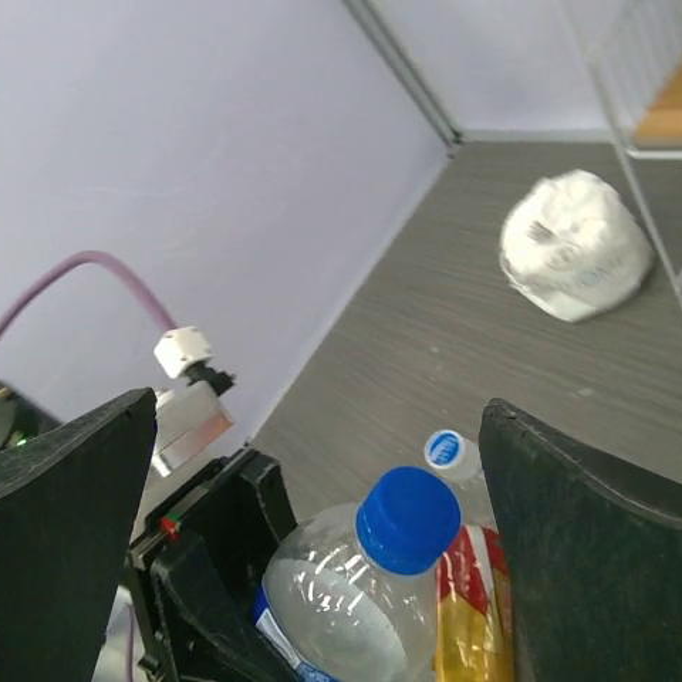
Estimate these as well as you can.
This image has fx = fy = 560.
Prompt: With the least rotation, the arm should get the white cap @ 453,458 off the edge of the image. Should the camera yaw right or left? Answer in JSON.
Response: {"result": "left"}

Prompt: Assuming the blue cap @ 409,517 and the white cap @ 453,458 were identical in real size, which would cover fewer pixels, the white cap @ 453,458 or the blue cap @ 409,517? Answer in JSON.
Response: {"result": "the white cap"}

Prompt: Drag the white cap @ 453,458 horizontally toward the nearest side edge of the frame. Which of its sides is at the front, left or right? Answer in JSON.
Response: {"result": "right"}

